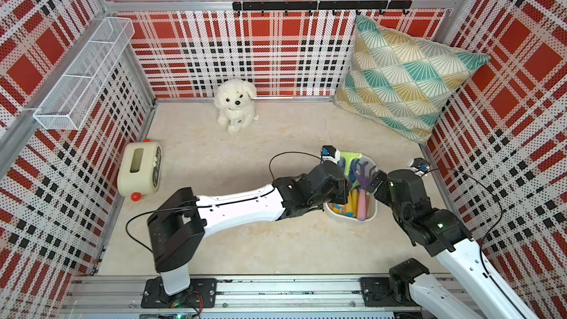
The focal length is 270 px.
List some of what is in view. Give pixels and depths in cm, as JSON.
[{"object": "teal yellow patterned pillow", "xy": [399, 79], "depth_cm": 92.4}, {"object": "white plush dog toy", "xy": [234, 100], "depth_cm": 99.5}]
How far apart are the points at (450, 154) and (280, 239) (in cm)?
69.8
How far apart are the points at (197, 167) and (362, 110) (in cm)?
69.5
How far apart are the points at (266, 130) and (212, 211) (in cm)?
68.7
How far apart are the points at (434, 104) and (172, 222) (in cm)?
88.9
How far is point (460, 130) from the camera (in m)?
0.941
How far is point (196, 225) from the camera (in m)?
0.438
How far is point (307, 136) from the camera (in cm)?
111.2
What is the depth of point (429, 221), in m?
0.525
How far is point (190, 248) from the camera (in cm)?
43.4
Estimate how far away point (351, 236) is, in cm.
85.2
